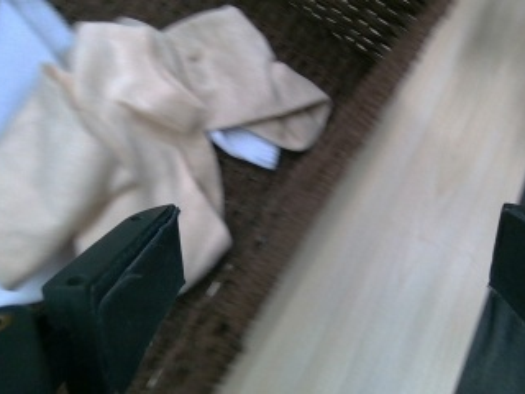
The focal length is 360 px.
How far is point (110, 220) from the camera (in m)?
0.20
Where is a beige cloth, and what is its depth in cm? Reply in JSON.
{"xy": [104, 153], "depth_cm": 20.6}
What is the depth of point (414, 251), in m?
0.28
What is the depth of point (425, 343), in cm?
26.1
